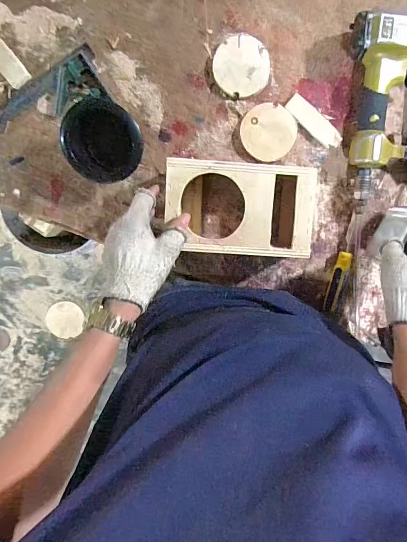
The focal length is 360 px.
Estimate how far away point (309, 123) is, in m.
0.527
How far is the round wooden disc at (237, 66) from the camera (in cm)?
51.1
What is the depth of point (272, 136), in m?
0.526
